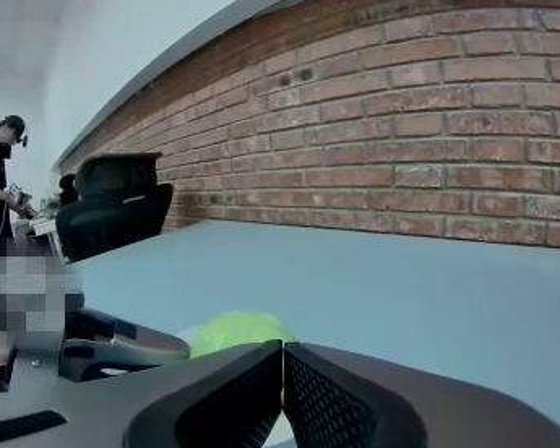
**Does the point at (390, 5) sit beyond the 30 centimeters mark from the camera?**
yes

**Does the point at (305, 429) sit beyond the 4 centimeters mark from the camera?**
yes

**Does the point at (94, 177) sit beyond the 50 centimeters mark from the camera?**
yes

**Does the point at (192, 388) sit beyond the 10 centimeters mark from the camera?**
no

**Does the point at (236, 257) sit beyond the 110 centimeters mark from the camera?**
no

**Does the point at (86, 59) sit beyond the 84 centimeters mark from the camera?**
yes

